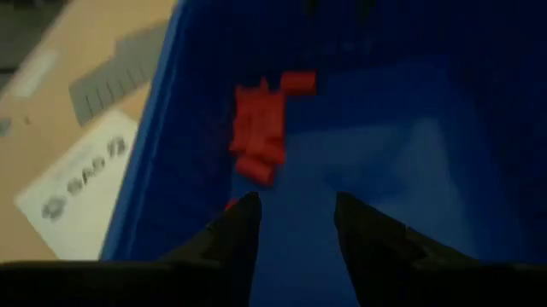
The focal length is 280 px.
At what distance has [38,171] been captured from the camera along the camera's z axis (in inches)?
24.58

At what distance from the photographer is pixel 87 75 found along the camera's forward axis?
76.2cm

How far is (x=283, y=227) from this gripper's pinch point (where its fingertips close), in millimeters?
311

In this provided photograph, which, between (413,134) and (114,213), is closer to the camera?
(114,213)

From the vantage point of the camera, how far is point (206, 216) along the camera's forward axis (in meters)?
0.382

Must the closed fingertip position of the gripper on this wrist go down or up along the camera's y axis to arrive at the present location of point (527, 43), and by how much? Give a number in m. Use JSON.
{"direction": "up", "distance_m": 0.134}

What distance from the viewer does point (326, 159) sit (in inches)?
17.43

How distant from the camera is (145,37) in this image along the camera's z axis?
774mm

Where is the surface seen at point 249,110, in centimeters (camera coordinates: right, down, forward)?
(-4.7, -8.1, 49.7)

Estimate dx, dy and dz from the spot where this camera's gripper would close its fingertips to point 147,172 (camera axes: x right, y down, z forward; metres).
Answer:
(-0.142, -0.002, 0.174)

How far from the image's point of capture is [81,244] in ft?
1.513

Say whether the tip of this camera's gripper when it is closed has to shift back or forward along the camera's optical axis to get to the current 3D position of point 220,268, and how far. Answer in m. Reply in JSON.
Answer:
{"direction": "back", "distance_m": 0.055}

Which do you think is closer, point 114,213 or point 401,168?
point 114,213

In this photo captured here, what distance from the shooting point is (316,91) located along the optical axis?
0.498 metres

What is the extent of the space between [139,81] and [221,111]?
0.353 m

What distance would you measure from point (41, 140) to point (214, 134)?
544mm

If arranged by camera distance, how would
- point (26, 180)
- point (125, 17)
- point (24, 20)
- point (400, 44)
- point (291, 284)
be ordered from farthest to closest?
1. point (24, 20)
2. point (125, 17)
3. point (26, 180)
4. point (400, 44)
5. point (291, 284)

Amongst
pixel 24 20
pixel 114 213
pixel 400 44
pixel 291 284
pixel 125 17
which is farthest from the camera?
pixel 24 20

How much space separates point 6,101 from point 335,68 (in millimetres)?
956

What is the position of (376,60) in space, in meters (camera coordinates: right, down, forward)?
(0.171, -0.162, 0.466)

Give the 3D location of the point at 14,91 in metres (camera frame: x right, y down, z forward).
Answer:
(-0.786, -0.194, 0.826)

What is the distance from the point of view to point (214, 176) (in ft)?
1.378

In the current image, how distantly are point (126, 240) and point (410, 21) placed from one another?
455mm

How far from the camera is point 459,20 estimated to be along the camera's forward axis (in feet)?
1.263

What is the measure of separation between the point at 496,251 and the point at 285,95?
1.228ft

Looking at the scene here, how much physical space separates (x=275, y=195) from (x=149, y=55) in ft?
1.821

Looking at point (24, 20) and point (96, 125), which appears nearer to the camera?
point (96, 125)
